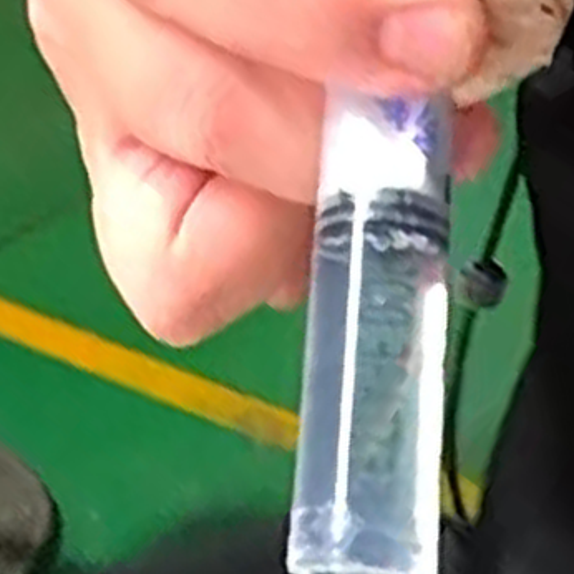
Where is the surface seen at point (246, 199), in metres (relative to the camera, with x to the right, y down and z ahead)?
(-0.006, -0.013, 0.188)

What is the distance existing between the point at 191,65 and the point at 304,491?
57mm

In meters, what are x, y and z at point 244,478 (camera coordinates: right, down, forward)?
(-0.057, 0.256, 1.720)

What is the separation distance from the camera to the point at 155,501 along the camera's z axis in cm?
173.9

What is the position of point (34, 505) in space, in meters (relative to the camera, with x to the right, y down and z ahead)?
(-0.326, 0.280, 1.650)

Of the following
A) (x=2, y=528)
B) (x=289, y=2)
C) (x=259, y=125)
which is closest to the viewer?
(x=289, y=2)

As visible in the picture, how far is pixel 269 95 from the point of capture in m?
0.163

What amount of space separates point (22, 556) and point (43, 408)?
24.8 centimetres

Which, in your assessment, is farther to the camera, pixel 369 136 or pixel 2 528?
pixel 2 528

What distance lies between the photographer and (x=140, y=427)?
1.802 metres

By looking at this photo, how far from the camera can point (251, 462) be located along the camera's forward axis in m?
1.731

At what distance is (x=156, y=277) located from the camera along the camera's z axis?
0.185 meters

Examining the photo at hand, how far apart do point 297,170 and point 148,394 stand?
1.693 metres

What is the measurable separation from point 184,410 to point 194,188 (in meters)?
1.652

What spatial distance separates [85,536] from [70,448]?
0.149 m

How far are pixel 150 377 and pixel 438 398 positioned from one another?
1732 millimetres

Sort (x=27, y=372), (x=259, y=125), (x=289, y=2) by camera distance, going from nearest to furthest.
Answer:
(x=289, y=2), (x=259, y=125), (x=27, y=372)

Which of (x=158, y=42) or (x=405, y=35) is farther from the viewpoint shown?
(x=158, y=42)

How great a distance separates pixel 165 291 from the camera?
0.605 feet

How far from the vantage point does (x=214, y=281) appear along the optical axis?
0.187 metres

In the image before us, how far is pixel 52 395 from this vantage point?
5.800 feet

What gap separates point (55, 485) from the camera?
5.571ft
